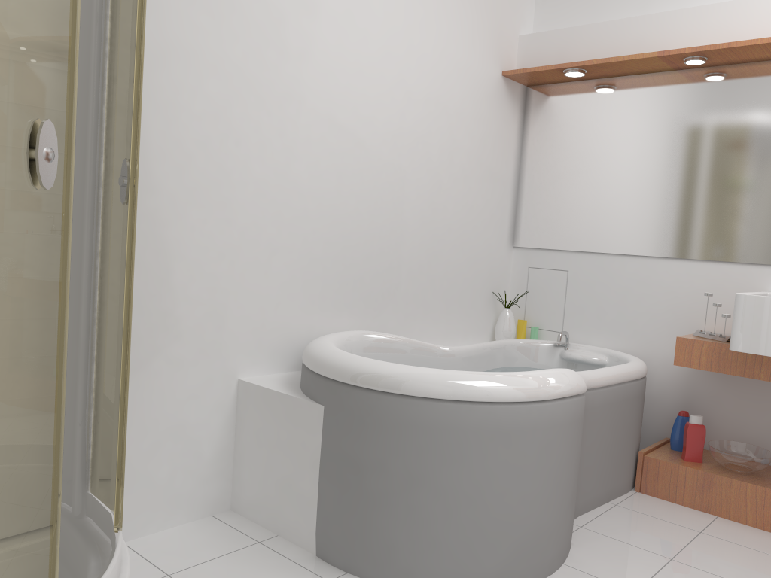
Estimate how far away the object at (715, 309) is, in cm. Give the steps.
Opposite edges: (712, 293), (699, 337)
True size: about 19.3 cm
Size in the image = sqrt((712 - 699)^2 + (337 - 293)^2) = 46 px
Focal length: about 670 px
Depth = focal length * true size / size in the image = 670 * 19.3 / 46 = 281.1 cm
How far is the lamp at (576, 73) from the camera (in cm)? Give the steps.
Opposite edges: (563, 73), (586, 73)
True size: about 11.2 cm
Size in the image = 586 - 563 = 23 px
Depth = focal length * true size / size in the image = 670 * 11.2 / 23 = 326.3 cm
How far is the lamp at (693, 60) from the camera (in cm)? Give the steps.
Opposite edges: (683, 61), (707, 59)
True size: about 10.3 cm
Size in the image = sqrt((707 - 683)^2 + (61 - 59)^2) = 24 px
Depth = focal length * true size / size in the image = 670 * 10.3 / 24 = 287.5 cm
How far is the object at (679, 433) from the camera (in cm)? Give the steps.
Opposite edges: (683, 410), (674, 450)
True size: about 18.7 cm
Size in the image = sqrt((683 - 674)^2 + (450 - 410)^2) = 41 px
Depth = focal length * true size / size in the image = 670 * 18.7 / 41 = 305.6 cm
